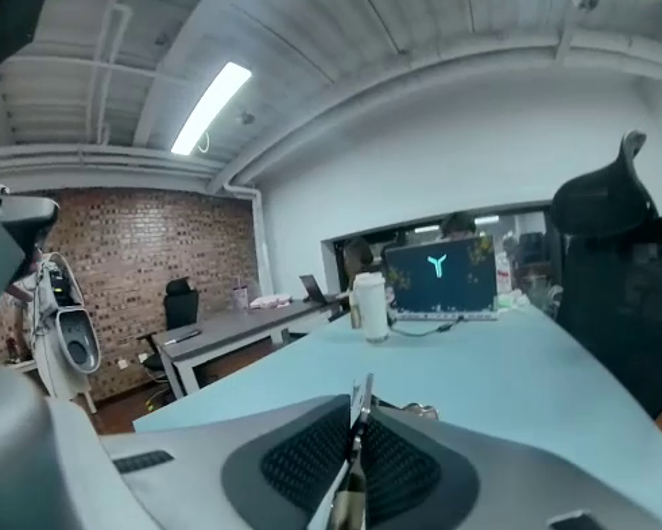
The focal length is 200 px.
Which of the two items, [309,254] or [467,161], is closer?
[467,161]

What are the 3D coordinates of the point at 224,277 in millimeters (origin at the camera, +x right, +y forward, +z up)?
(-1350, 2483, -132)

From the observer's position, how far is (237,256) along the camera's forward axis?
2646mm

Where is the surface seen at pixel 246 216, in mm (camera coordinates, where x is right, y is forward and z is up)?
(-1179, 2774, 679)

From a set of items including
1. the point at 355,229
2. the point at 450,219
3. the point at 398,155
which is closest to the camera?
the point at 450,219

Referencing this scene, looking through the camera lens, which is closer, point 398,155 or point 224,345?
point 224,345

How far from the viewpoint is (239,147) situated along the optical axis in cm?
223.6

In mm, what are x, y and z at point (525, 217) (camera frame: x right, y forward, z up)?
(1593, 1245, 450)

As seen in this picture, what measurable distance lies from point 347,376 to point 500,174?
1851 millimetres

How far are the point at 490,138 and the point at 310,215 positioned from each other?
6.260ft

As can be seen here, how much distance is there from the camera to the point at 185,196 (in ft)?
7.210

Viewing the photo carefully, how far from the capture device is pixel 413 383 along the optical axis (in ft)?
0.959

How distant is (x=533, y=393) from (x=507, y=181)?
1754 millimetres

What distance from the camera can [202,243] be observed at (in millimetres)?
2327

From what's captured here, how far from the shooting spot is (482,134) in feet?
4.171

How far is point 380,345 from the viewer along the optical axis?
48.0 centimetres

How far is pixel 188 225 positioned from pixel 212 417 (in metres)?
2.531

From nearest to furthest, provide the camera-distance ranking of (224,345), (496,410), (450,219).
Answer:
(496,410), (224,345), (450,219)

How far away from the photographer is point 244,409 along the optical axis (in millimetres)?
301

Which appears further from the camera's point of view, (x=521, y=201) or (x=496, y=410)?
(x=521, y=201)

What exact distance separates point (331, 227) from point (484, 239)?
1.814 metres

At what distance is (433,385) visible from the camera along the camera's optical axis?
27.4cm

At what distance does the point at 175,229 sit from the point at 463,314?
2.744 m
